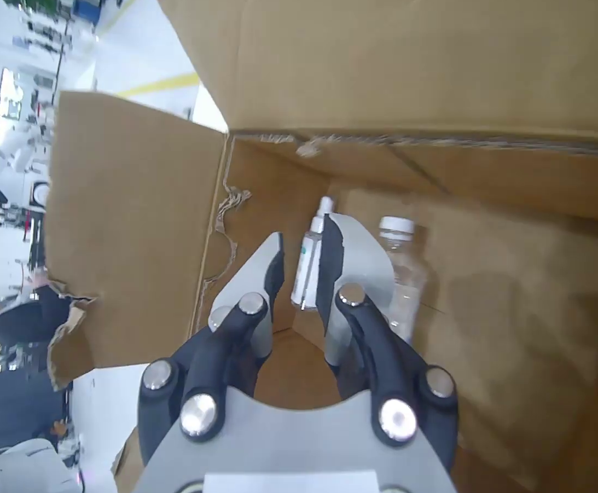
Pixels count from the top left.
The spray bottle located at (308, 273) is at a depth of 317 mm.
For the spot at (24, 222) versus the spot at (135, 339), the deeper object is the spot at (24, 222).
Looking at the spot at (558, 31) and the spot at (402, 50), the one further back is the spot at (402, 50).
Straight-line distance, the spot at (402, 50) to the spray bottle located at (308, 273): 249 mm.
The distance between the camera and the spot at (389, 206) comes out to 287 mm.
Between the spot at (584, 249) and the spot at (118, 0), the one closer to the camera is the spot at (584, 249).
